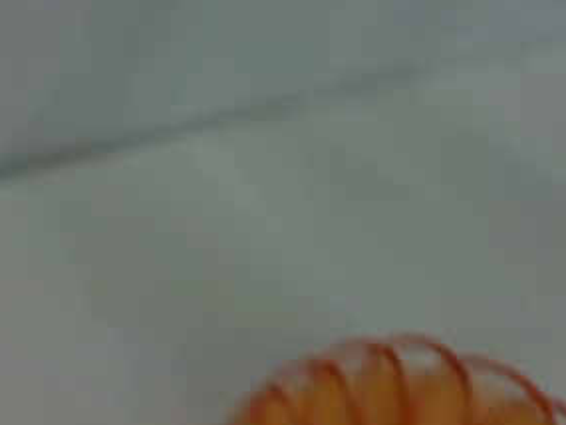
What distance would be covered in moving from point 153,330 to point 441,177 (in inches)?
10.19

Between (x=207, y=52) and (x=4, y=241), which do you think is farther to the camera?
(x=207, y=52)

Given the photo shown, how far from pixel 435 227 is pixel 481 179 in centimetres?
7.7

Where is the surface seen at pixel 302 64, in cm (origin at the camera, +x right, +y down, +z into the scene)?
(1.1, -8.3, 67.5)

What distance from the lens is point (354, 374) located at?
0.508 metres

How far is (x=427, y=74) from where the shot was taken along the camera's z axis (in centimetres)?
80.6

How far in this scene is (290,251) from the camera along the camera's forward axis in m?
0.588

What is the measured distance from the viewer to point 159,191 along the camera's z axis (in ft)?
1.917

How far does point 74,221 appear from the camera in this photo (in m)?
0.539

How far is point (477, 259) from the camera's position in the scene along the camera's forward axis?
0.649 metres

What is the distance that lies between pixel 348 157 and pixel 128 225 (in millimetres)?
172

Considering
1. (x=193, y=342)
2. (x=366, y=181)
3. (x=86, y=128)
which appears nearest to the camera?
(x=193, y=342)

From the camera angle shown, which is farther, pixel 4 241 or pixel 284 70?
pixel 284 70

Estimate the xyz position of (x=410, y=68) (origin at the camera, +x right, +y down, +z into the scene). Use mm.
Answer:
(81, -92, 780)

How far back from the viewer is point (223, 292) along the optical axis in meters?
0.540

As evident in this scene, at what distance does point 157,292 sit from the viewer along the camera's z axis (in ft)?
1.713

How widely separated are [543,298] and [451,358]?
15.5 cm

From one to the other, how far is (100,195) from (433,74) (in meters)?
0.320

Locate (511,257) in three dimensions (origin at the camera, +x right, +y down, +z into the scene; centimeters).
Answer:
(12.3, 2.4, 66.4)

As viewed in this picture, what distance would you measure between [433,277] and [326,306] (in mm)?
80

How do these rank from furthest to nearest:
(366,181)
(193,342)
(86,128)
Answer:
(366,181)
(86,128)
(193,342)

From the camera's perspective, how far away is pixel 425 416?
499mm
